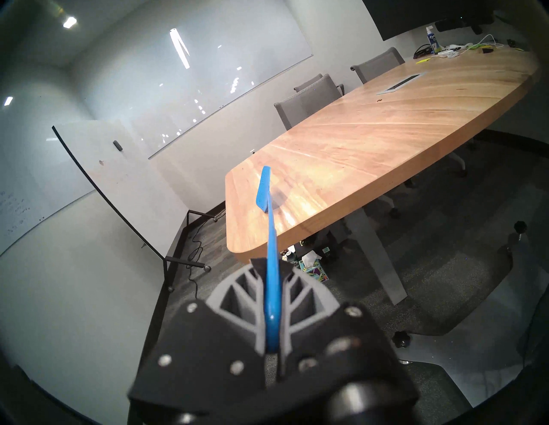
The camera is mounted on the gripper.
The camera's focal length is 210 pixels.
The blue handle at [272, 284] is how far from the camera? Answer in a sentence.
I'd say 10.7cm.
How far back from the lens is the spot at pixel [427, 360]? Answer in a sentence.
The depth is 54.8cm.
Estimate the camera's range to the spot at pixel [82, 233]. Tell me briefly.
Estimated at 140.8cm.
Does the spot at pixel [247, 226] lie farther from the camera than the spot at pixel [332, 229]? Yes or no?
no
